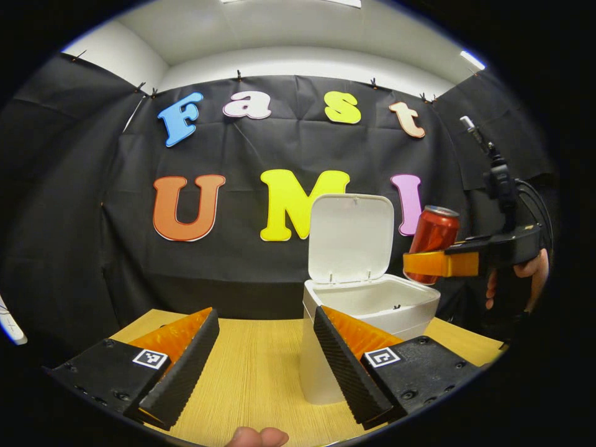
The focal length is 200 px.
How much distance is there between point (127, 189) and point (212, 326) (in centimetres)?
77.8

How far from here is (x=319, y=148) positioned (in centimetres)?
72.2

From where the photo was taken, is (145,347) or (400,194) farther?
(400,194)

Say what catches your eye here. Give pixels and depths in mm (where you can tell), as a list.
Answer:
- white desktop bin (319, 369)
- wooden table (247, 372): 315 mm
- red pop can (432, 236)

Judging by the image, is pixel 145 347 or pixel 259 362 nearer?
pixel 145 347

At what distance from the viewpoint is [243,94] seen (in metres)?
0.69

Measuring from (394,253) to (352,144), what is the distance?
0.53 m

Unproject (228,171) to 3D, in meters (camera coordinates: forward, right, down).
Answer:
(0.664, -0.246, -0.216)

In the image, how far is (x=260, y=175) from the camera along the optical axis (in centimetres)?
67.6

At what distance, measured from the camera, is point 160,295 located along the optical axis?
0.56 m

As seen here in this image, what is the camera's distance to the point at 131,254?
0.54m

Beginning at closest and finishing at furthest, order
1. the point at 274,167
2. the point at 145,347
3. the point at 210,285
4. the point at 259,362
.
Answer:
the point at 145,347 → the point at 259,362 → the point at 210,285 → the point at 274,167

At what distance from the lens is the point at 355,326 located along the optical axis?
4.35 inches

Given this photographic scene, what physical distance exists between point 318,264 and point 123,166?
2.787 ft

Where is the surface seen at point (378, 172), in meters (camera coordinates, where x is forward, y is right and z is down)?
(0.757, 0.341, -0.239)

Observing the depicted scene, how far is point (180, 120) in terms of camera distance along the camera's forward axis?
0.64 meters

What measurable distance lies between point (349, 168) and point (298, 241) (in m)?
0.38

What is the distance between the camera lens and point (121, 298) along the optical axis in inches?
20.03
